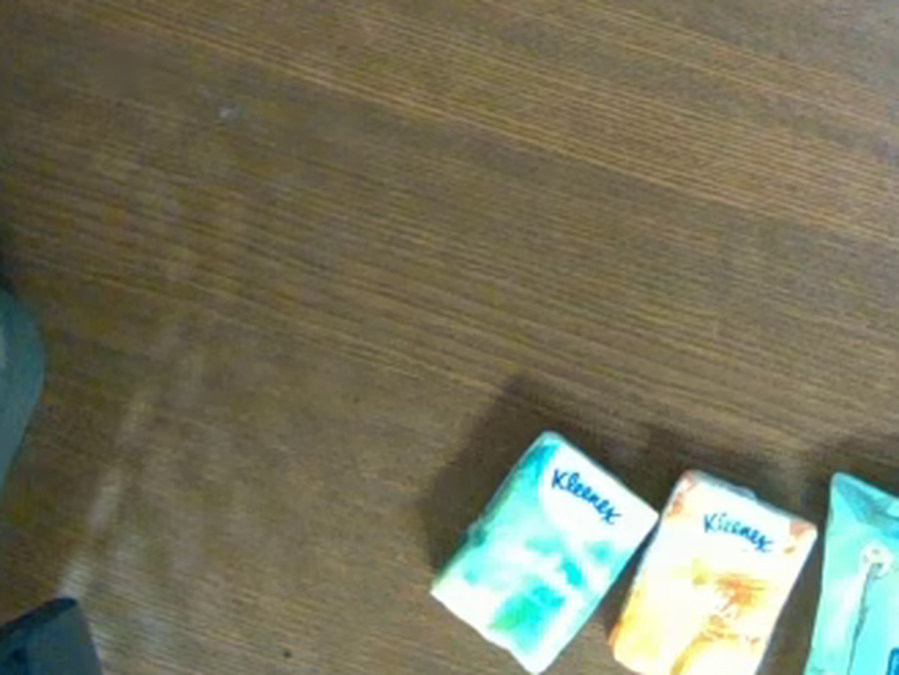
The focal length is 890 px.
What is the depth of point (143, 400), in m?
0.371
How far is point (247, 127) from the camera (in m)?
0.378
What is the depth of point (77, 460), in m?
0.371
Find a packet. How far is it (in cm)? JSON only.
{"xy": [558, 531], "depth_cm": 32.9}
